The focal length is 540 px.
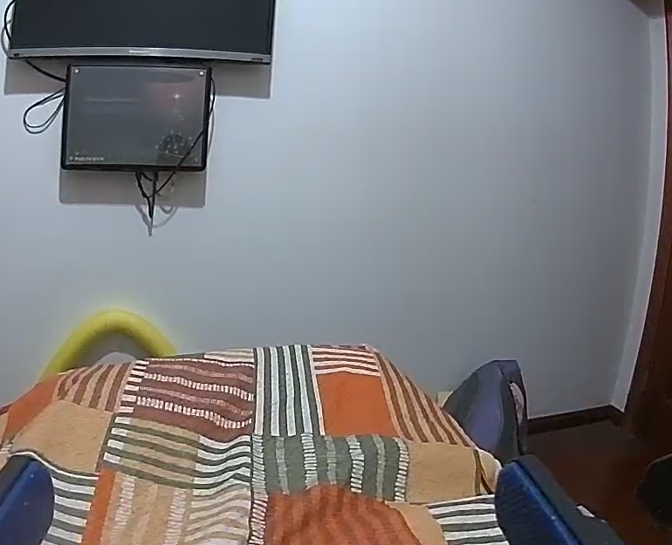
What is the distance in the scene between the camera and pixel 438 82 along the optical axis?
1623mm

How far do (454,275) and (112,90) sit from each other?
1.205 metres

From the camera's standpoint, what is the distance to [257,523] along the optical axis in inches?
21.18

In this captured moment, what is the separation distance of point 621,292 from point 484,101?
1.069 m

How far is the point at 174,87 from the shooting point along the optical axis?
1.292 meters

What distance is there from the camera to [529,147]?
1.791 meters

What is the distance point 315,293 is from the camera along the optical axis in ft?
5.312

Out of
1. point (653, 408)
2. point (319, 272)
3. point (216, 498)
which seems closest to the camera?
point (216, 498)

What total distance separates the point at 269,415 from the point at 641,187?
2.010 m

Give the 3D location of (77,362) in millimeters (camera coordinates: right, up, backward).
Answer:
(-729, -250, -1379)

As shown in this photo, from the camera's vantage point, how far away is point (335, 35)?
148.4 cm

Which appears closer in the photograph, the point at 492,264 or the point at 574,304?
the point at 492,264

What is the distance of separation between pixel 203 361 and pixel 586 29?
1.897 metres

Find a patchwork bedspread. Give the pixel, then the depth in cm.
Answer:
(188, 443), 66.3 cm

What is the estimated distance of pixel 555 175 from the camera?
185.4 cm

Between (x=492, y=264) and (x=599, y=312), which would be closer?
(x=492, y=264)

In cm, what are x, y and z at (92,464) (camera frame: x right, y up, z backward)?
(-28.8, -22.9, -56.5)

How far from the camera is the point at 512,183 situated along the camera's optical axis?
1.792 metres
